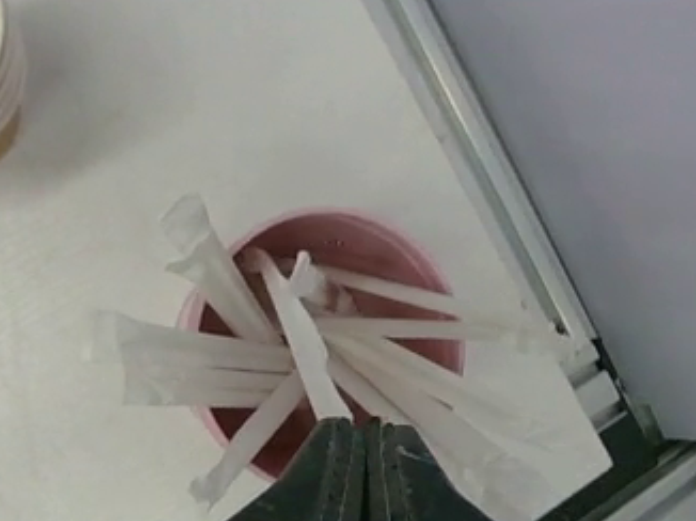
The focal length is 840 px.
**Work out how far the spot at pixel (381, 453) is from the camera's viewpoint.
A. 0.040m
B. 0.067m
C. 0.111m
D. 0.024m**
C

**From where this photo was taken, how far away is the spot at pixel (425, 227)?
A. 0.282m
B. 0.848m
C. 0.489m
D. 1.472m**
C

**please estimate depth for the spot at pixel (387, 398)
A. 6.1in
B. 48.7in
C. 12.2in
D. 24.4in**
C

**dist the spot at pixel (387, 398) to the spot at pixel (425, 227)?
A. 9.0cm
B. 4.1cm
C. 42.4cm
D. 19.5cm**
D

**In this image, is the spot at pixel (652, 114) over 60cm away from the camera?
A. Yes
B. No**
B

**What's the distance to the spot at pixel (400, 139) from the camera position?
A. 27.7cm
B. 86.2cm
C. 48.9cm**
C

